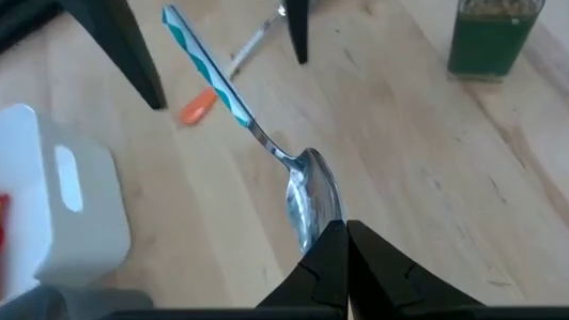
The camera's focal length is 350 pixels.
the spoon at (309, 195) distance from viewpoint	13.0 cm.
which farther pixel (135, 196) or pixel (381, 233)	Pixel (135, 196).
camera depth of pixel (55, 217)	24.4 cm.
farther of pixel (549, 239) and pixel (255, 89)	Pixel (255, 89).
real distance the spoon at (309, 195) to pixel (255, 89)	20.3 cm.
